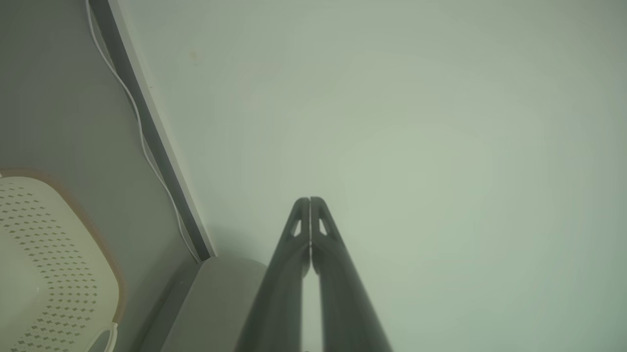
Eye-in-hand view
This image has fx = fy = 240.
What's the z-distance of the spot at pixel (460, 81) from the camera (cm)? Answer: 55.9 cm
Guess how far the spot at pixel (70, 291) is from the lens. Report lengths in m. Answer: 0.388 m
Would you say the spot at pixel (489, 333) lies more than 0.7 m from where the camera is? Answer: yes
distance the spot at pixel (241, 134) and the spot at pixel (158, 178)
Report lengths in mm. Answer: 309 mm
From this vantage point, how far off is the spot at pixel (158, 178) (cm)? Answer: 72.6 cm
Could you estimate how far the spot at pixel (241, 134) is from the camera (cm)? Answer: 66.6 cm
